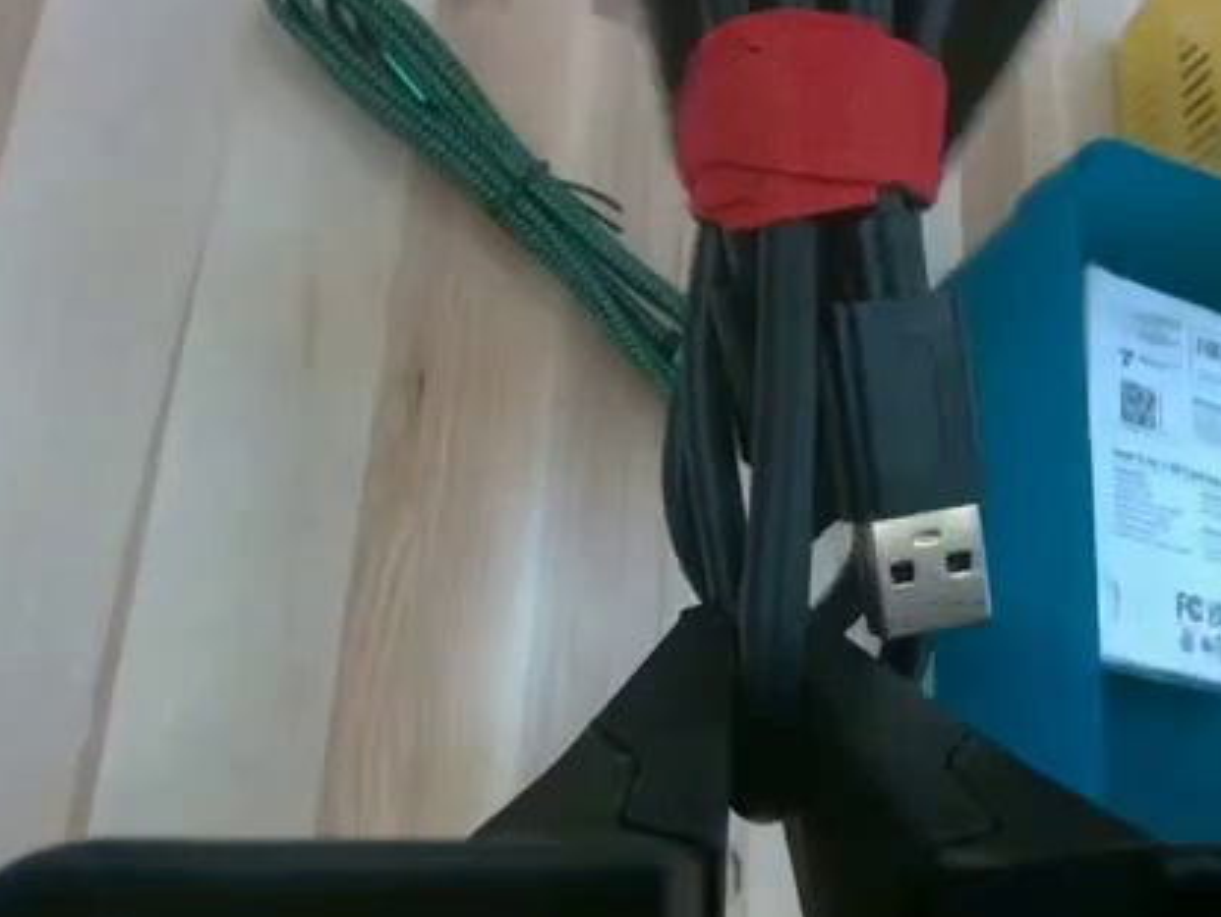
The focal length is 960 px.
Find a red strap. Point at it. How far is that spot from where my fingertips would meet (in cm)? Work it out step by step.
Where the fingertips would meet: pixel (750, 645), depth ≈ 10.9 cm
Red strap: pixel (809, 125), depth ≈ 9.3 cm
Forward = object depth − fingertip depth = 9.3 − 10.9 = -1.6 cm
Right of the fingertips ≈ 0.4 cm
Down from the fingertips ≈ -5.3 cm
Straight-line distance = √(forward² + right² + down²) = √((-1.6)² + 0.4² + (-5.3)²) = 5.6 cm
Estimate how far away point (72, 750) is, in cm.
19.3
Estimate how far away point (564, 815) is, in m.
0.061
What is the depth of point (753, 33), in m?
0.095
